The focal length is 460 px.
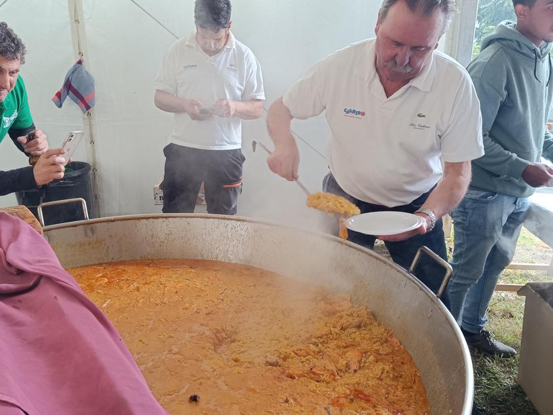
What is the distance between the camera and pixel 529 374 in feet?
7.87

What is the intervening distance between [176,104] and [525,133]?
2.17 metres

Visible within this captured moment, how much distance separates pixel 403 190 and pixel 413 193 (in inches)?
2.2

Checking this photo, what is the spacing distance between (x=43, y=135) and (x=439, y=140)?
6.45 feet

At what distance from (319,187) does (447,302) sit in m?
2.37

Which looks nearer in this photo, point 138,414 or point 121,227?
point 138,414

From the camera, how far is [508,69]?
2353 millimetres

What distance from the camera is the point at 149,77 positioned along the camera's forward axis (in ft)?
13.6

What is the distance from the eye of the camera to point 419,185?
2095mm

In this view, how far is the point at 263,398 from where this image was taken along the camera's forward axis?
1.36 m

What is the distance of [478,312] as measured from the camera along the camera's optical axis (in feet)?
9.38

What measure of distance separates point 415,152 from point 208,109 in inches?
68.9

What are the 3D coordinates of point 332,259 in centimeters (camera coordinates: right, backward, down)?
(24, -199, 22)

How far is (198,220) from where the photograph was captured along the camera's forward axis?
2.31m

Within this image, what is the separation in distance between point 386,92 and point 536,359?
152 centimetres

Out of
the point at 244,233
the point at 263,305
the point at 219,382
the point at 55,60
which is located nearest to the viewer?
the point at 219,382

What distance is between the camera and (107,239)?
227 centimetres

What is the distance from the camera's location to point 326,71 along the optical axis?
2091 millimetres

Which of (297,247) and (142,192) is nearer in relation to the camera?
(297,247)

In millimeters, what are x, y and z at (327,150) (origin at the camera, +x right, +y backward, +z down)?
(252, -2300, -279)

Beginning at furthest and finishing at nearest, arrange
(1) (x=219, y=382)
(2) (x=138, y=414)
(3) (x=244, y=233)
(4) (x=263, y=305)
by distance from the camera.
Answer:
1. (3) (x=244, y=233)
2. (4) (x=263, y=305)
3. (1) (x=219, y=382)
4. (2) (x=138, y=414)

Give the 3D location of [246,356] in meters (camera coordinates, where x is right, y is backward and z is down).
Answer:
(-0.10, -1.56, 0.50)
